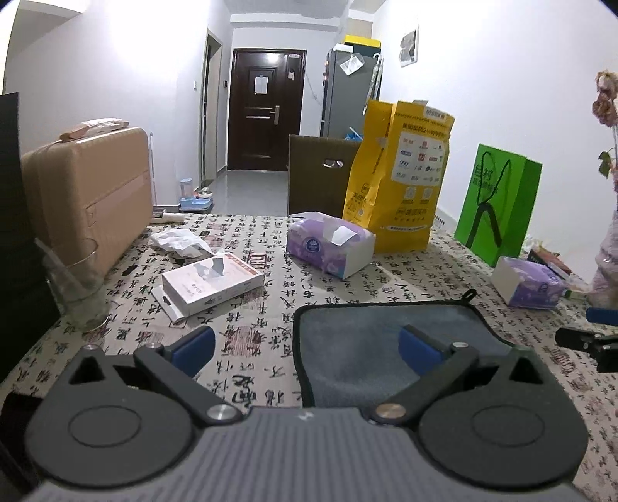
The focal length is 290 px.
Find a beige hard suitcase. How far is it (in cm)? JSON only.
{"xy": [87, 197], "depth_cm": 31.5}
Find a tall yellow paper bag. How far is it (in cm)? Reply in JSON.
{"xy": [401, 181], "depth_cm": 48.3}
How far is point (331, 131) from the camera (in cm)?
281.7
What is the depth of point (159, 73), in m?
1.967
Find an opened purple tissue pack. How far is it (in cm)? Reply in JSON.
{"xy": [330, 247], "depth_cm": 46.1}
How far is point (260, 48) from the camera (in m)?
3.552
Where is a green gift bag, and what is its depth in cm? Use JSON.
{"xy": [498, 201], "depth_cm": 54.7}
